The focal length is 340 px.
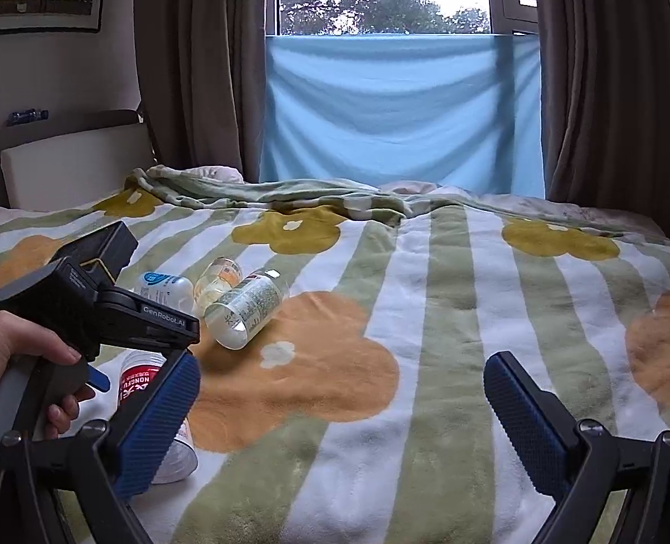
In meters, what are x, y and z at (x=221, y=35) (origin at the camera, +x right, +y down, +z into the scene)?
(-0.404, -0.826, 0.944)

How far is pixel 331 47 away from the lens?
1.079 m

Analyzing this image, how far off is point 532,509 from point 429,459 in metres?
0.094

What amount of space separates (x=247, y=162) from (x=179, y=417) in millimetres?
1267

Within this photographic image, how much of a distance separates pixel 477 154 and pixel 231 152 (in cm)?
89.1

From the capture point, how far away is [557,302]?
1.332 feet

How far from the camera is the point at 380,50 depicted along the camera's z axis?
1.043m

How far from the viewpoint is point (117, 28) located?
97.1 cm

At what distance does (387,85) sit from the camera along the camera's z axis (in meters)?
1.090

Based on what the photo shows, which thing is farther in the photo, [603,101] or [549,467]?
[603,101]

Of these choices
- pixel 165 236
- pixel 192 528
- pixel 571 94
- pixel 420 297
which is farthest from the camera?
pixel 571 94

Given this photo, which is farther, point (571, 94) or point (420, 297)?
point (571, 94)

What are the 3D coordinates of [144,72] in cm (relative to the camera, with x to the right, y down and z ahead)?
(-81.1, -83.0, 109.8)

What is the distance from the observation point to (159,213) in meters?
0.832

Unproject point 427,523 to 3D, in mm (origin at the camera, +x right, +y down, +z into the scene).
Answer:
(61, 170, 178)

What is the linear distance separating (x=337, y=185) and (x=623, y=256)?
2.267 feet

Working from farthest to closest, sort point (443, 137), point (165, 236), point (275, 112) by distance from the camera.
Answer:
point (275, 112), point (443, 137), point (165, 236)

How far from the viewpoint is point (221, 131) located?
1.109 meters

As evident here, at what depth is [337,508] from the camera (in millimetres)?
197

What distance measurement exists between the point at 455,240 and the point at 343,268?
0.209 m

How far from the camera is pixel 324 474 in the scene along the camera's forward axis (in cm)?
22.7

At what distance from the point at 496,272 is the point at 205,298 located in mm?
432

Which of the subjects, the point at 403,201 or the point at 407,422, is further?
the point at 403,201
